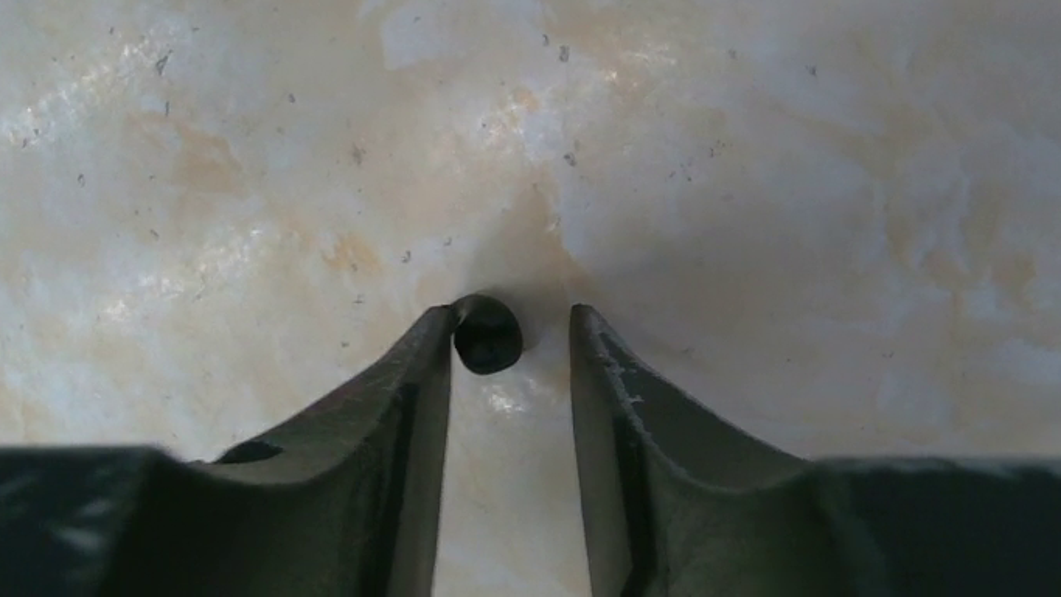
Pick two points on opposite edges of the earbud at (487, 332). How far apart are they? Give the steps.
Physical size ≈ 1.8 cm
Opposite edges: (487, 296), (487, 373)
Size in pixels = 373 - 296 = 77 px
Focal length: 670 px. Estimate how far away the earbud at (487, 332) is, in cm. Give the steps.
Distance from the camera = focal length · physical size / size in pixels = 670 · 1.8 / 77 = 15.7 cm
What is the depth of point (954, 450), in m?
0.133
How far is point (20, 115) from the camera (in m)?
0.193
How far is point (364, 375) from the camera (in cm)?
10.2
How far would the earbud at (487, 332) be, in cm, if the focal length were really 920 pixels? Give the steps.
Distance from the camera = focal length · physical size / size in pixels = 920 · 1.8 / 77 = 21.5 cm
